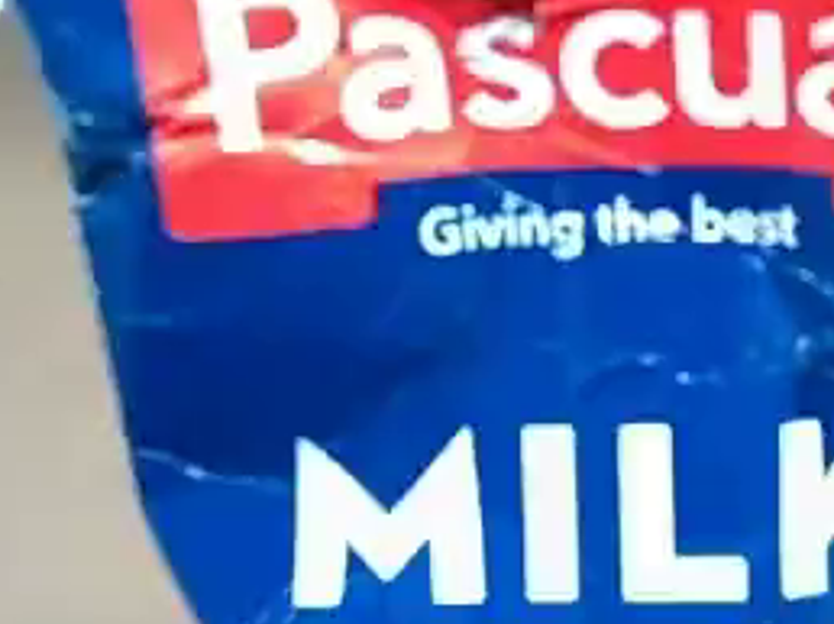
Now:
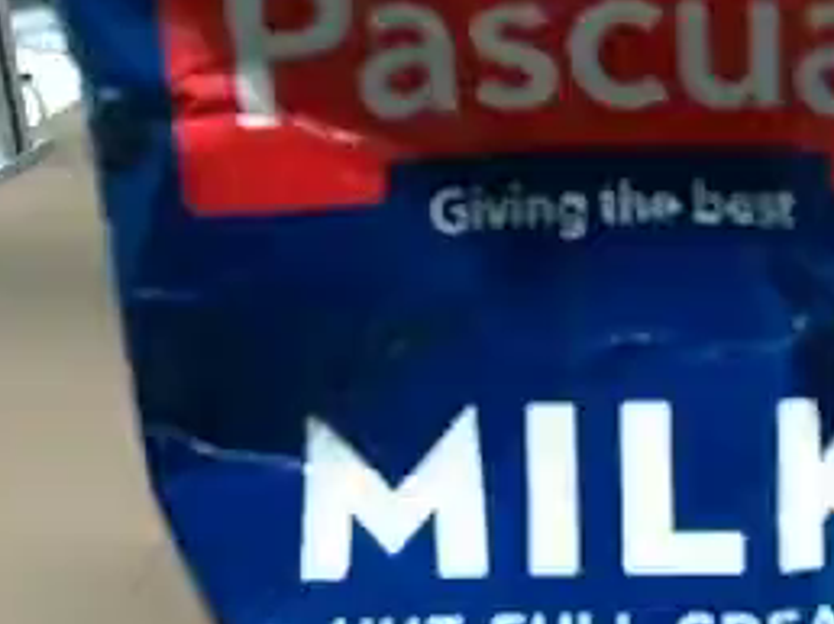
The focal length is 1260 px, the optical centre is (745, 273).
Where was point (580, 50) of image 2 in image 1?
moved
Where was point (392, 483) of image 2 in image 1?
moved
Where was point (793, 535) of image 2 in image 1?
moved
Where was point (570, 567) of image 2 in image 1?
moved
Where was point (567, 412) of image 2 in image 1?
moved
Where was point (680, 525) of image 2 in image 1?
moved
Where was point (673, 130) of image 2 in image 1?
moved
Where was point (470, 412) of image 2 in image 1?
moved
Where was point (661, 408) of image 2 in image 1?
moved
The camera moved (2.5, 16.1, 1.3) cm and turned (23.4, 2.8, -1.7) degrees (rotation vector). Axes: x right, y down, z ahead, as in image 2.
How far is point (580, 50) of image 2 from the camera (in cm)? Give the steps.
In image 1: it moved, so can't triangulate
Estimated depth ≈ 7.1 cm
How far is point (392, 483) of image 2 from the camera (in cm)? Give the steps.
In image 1: it moved, so can't triangulate
Estimated depth ≈ 7.8 cm
